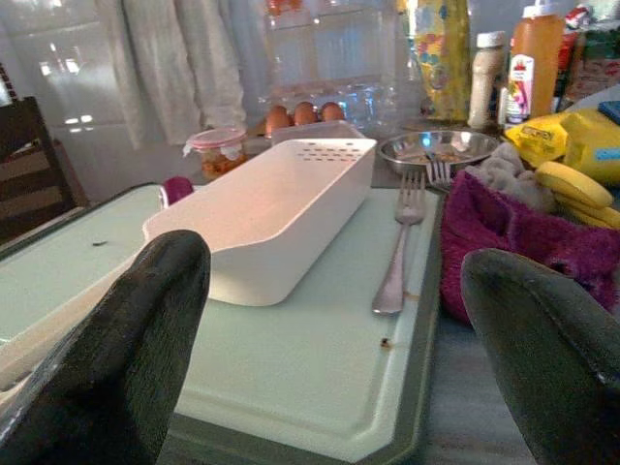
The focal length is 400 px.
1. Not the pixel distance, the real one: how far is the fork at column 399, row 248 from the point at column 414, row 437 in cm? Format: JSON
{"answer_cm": 14.2}
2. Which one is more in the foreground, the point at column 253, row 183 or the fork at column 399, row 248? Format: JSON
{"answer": "fork at column 399, row 248"}
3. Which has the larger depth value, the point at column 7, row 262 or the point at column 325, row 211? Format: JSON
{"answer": "point at column 7, row 262"}
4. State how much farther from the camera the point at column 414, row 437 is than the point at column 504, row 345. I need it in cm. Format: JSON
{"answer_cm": 7.5}
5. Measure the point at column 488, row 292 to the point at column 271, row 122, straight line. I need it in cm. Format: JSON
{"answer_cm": 57.4}
